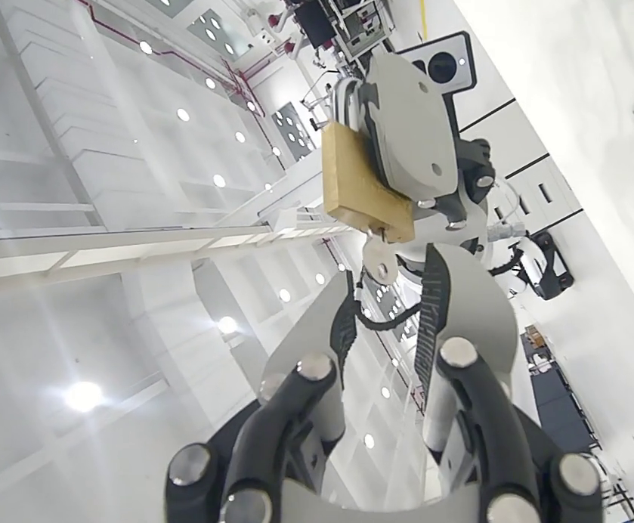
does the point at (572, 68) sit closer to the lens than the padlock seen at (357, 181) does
no
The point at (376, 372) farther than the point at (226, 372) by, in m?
1.94
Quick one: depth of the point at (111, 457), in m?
2.81
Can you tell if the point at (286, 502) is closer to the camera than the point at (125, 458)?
yes
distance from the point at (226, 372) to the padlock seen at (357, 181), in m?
3.90
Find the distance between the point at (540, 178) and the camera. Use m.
1.89
